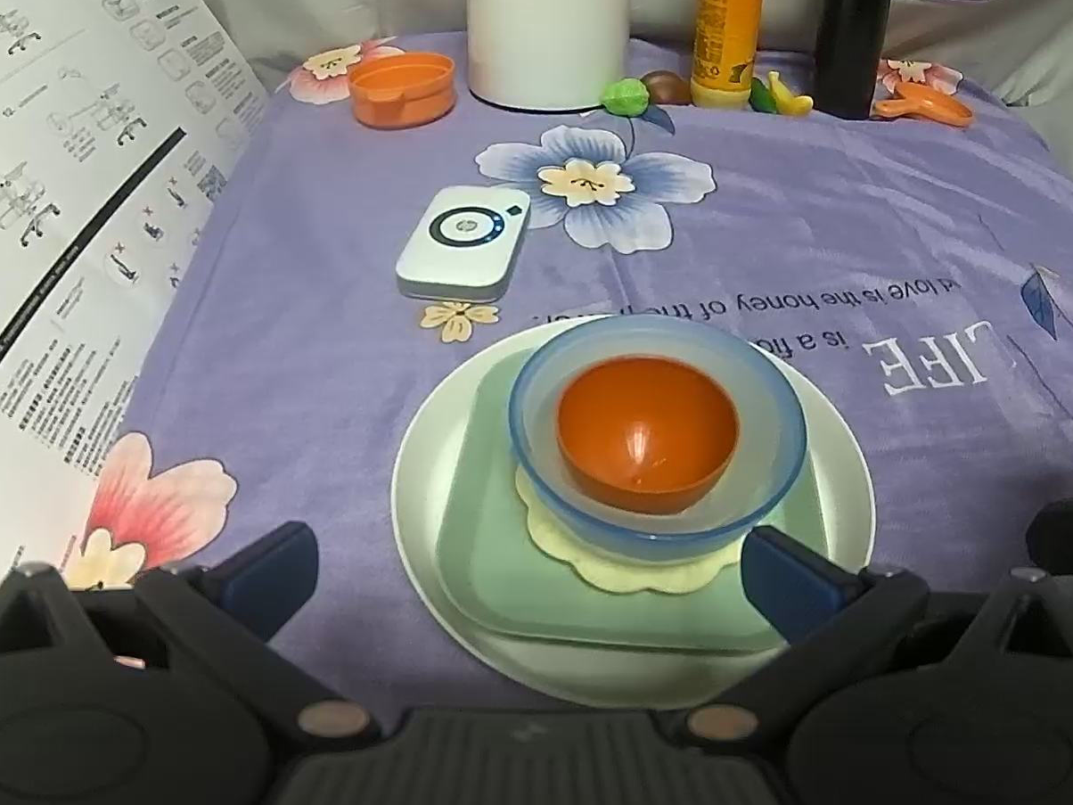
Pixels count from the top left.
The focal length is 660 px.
the black flask @ 859,2 is the destination; in depth from the camera, the pale yellow scalloped dish @ 636,581 goes farther
Relative to the white round plate @ 422,537, the translucent blue bowl @ 770,456 is on the right in the image.
If the black flask @ 859,2 were picked up and set down at the green square plate @ 494,581, it would have traveled across the image to the left.
Pushing the black flask @ 859,2 to the orange bowl @ 645,434 moves it, in depth from the camera, closer
Relative to the black flask @ 859,2, the green square plate @ 494,581 in camera depth is closer.
